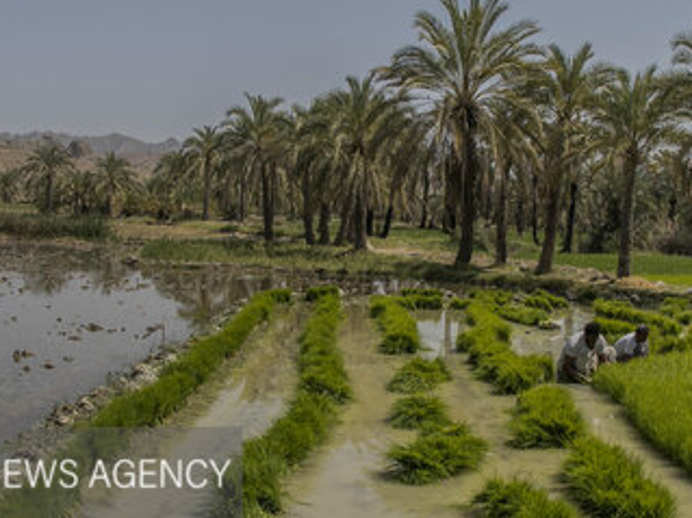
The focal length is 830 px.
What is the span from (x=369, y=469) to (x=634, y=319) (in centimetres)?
1450

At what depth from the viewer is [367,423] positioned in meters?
11.9

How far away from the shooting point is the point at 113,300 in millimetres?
25925

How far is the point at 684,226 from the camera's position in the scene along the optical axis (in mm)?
55429

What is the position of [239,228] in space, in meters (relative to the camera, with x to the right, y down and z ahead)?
(-7.30, -2.18, 59.30)

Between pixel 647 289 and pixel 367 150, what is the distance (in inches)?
682

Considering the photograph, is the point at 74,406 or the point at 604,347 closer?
the point at 74,406

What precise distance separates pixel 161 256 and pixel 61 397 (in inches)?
1090

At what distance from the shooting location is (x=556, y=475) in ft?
30.9

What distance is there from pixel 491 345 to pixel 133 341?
7721mm

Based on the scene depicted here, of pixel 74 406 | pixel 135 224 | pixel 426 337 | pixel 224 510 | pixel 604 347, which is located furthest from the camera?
pixel 135 224

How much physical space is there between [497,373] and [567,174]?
69.2 feet

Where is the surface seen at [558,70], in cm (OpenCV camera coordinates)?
(840, -746, 3191)

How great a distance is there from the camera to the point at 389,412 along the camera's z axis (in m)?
12.5

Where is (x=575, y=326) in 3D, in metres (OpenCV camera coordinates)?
(6.28, 1.83, 22.24)

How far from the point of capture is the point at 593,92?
32067 millimetres

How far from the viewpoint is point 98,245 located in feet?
165

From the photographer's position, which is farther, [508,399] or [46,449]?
[508,399]

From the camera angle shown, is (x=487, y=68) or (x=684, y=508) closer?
(x=684, y=508)

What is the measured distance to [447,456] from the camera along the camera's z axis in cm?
967

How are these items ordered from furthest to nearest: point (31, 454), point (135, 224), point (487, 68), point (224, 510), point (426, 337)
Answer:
point (135, 224), point (487, 68), point (426, 337), point (31, 454), point (224, 510)

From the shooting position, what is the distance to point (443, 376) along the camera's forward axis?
577 inches

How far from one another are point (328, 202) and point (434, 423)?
1258 inches
